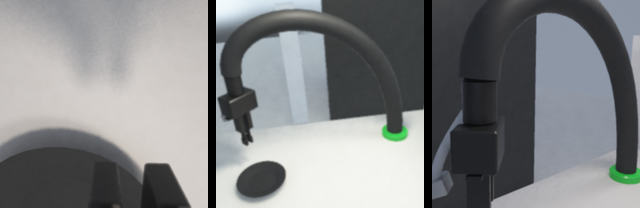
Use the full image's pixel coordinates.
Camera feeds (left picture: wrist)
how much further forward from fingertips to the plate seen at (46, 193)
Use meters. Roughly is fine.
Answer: Around 0.08 meters.
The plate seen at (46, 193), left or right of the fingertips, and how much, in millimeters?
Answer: 56 millimeters to the left.
